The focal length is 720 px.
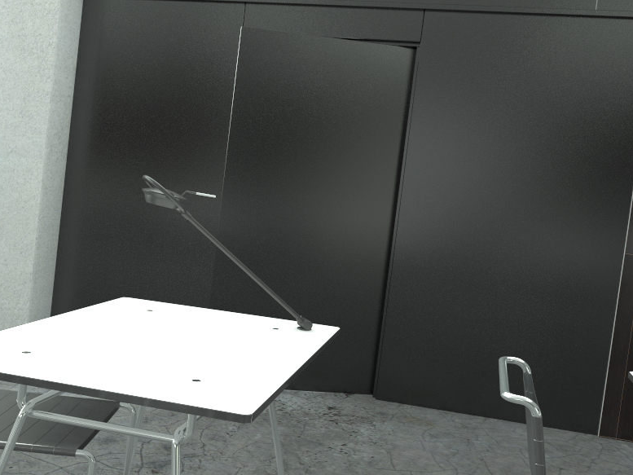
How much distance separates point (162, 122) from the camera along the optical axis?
3.89m

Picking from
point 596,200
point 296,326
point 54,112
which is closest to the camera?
point 296,326

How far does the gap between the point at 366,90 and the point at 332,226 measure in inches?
27.9

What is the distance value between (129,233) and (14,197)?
639mm

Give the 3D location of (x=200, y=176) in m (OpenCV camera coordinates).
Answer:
(-0.62, -0.33, 3.86)

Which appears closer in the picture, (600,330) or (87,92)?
(600,330)

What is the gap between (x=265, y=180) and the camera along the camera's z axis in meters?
3.61

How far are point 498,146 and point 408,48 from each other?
2.23 feet

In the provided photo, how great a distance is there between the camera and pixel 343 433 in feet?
10.5

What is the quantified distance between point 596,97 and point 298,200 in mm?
1512

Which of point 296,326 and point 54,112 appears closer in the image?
point 296,326

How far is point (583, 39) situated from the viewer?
3.44 meters

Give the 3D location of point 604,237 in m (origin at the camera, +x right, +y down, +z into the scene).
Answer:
(1.37, 0.00, 3.45)

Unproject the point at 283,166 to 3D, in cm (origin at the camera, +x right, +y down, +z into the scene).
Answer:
(-17, -36, 362)

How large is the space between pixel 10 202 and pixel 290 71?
5.48 ft

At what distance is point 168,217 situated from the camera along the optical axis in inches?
154

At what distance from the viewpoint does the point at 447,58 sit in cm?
358

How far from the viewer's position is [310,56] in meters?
3.60

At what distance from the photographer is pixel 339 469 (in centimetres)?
279

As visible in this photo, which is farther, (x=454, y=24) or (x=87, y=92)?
(x=87, y=92)

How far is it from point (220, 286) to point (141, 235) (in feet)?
2.05

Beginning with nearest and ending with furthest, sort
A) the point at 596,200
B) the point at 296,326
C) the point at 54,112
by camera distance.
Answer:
the point at 296,326
the point at 596,200
the point at 54,112

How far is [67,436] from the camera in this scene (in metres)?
1.74
